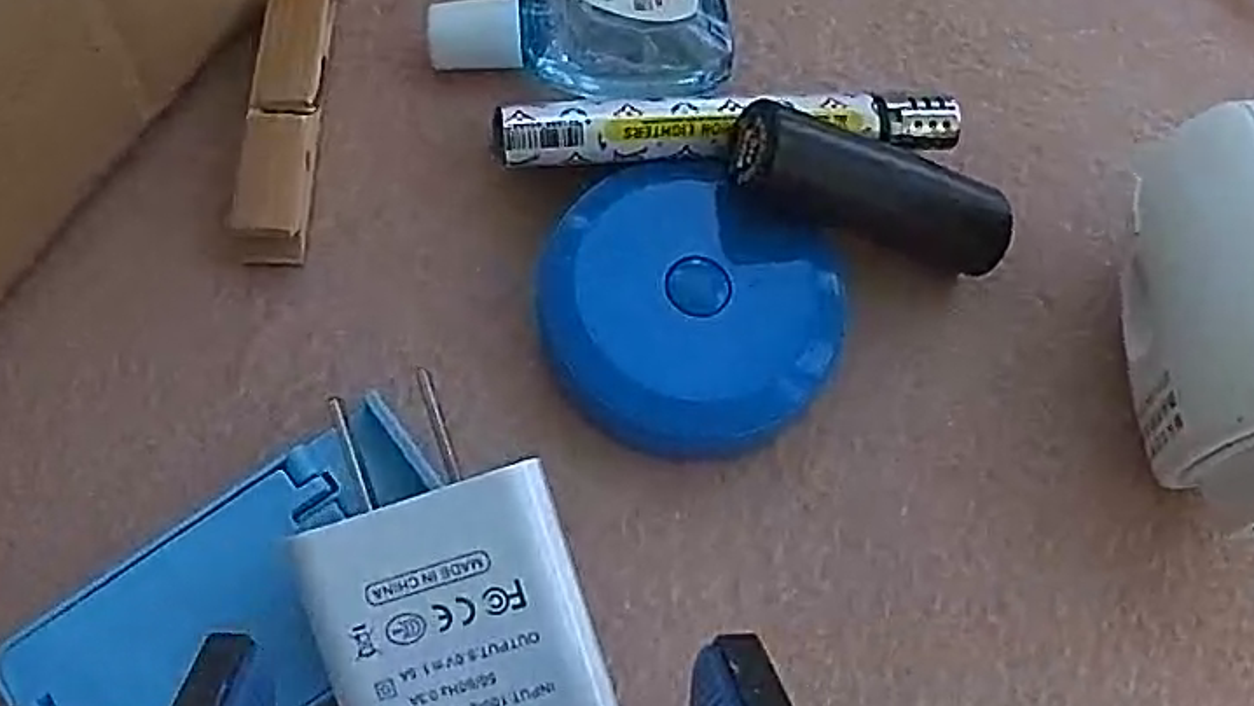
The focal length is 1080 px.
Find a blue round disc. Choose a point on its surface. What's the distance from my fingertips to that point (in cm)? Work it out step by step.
Where the fingertips would meet: at (487, 678), depth: about 12.9 cm
Blue round disc: at (692, 315), depth: about 16.5 cm
Ahead = object depth - fingertip depth = 16.5 - 12.9 = 3.6 cm
Right of the fingertips: about 3.2 cm
Down from the fingertips: about -4.7 cm
Total distance = sqrt(ahead^2 + right^2 + down^2) = sqrt(3.6^2 + 3.2^2 + (-4.7)^2) = 6.7 cm
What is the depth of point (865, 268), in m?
0.181
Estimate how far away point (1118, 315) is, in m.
0.176
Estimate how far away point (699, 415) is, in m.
0.160
